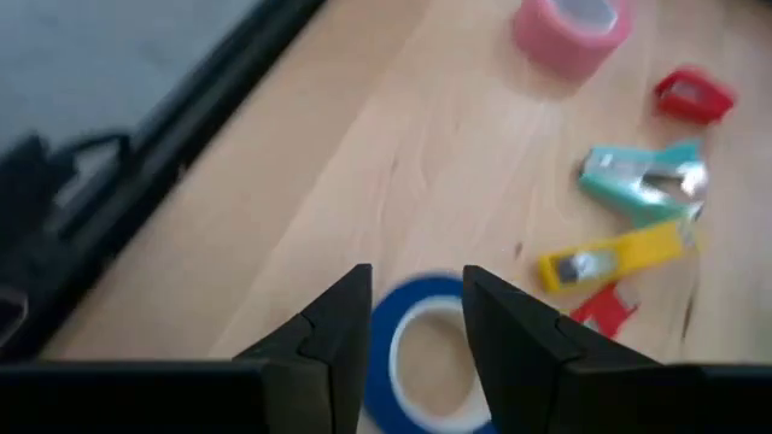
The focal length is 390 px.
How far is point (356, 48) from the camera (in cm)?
20.5
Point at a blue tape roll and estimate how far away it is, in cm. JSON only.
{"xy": [432, 289], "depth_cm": 16.0}
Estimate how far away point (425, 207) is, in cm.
17.8
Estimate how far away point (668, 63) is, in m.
0.249
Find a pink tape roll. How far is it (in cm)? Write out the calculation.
Location: (569, 31)
Endpoints: (514, 39), (625, 39)
Span in pixels = 625 - 514 = 111 px
Physical span ≈ 5.9 cm
Distance from the camera = focal length * physical span / span in pixels = 390 * 5.9 / 111 = 20.7 cm
